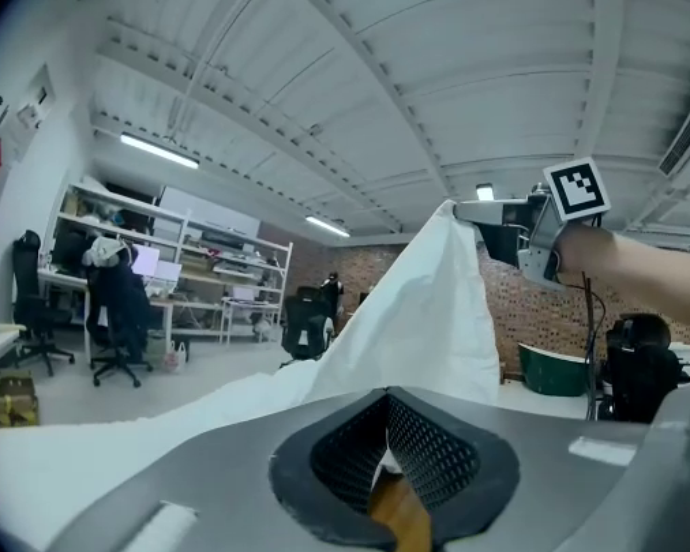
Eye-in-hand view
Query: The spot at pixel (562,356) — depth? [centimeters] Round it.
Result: 181 centimeters.
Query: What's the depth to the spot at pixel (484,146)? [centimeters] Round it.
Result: 169 centimeters.
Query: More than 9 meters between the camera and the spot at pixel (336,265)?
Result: No.
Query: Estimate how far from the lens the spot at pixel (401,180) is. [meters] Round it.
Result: 2.78 meters.
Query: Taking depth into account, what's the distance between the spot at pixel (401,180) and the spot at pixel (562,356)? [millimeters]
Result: 3547 millimeters.
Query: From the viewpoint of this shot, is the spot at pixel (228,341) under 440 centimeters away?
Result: Yes.
